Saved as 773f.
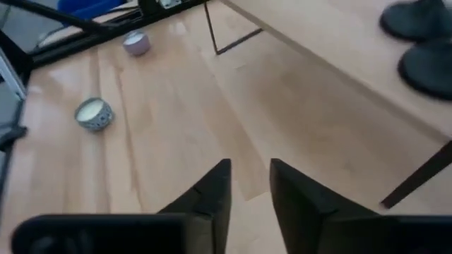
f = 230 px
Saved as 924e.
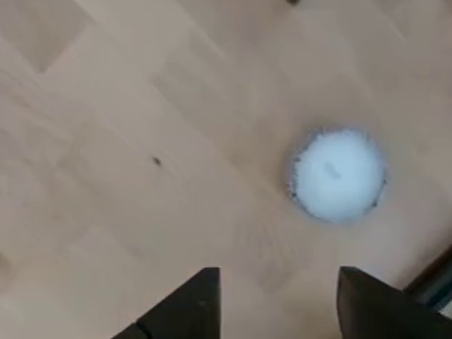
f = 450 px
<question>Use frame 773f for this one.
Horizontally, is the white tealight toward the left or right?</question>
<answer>left</answer>
